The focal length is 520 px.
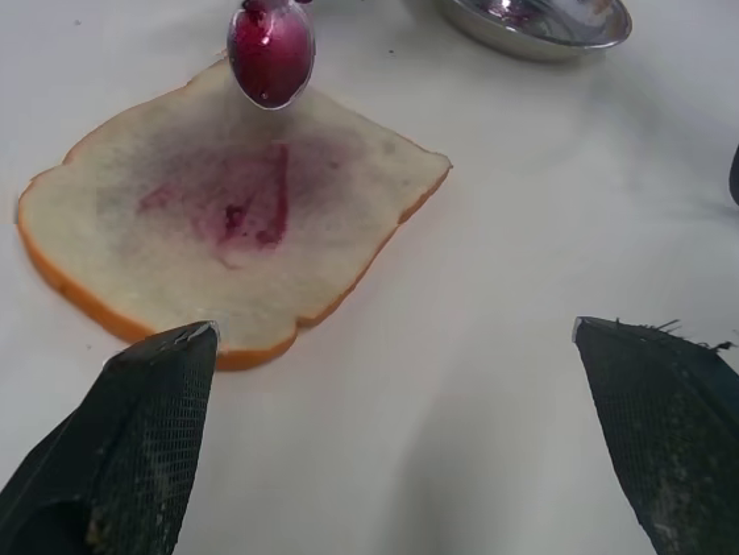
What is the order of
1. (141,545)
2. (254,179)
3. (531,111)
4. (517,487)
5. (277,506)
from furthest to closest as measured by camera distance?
(531,111) > (254,179) > (517,487) > (277,506) > (141,545)

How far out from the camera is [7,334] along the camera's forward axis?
0.445 feet

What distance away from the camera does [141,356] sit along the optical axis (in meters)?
0.075

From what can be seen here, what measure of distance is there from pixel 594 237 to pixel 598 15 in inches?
7.79

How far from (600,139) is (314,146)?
0.167 metres

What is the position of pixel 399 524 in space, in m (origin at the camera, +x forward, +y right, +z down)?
(0.132, 0.008, 0.064)

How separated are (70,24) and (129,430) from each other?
0.765ft

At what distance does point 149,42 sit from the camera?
233 mm

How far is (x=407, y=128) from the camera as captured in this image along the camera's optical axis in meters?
0.242

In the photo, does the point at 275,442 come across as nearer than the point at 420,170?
Yes

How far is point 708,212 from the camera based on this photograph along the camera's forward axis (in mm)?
264

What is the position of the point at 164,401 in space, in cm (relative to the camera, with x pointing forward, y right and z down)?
(7.3, -2.9, 1.8)

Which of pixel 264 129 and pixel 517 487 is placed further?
pixel 264 129

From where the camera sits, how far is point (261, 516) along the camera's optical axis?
0.124m

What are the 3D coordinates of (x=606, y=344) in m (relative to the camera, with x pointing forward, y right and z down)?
(0.090, 0.041, 0.012)

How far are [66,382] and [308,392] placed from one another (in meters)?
0.064

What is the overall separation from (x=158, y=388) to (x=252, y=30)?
158 millimetres

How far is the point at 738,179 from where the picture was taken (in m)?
0.280

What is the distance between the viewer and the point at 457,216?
0.214 metres

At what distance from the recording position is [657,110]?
32.1 cm

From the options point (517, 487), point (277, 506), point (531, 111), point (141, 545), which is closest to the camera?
point (141, 545)

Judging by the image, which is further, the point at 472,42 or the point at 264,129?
the point at 472,42

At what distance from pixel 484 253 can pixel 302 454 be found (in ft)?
0.352
